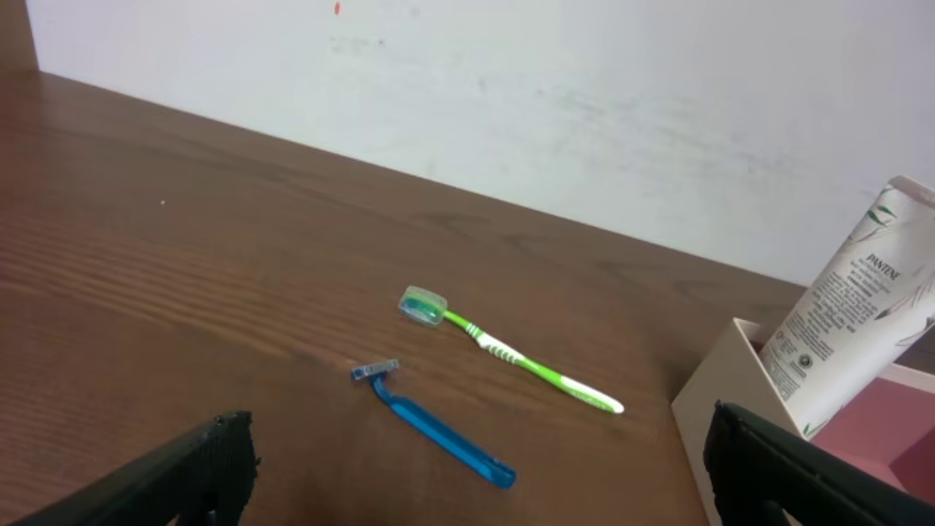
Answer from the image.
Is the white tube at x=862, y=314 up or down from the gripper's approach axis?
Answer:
down
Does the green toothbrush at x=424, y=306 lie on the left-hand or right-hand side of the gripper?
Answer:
left
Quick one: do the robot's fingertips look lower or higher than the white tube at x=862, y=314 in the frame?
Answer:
lower
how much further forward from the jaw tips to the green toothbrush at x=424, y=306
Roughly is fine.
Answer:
25 cm
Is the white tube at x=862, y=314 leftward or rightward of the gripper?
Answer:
right
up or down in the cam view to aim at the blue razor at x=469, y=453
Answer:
down
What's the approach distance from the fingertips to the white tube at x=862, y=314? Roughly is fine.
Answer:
13 cm
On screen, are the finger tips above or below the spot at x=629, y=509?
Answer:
above
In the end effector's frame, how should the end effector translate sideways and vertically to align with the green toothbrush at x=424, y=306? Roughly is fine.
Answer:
left by 4 cm / down by 12 cm
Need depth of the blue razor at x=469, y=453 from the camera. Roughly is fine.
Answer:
28 cm
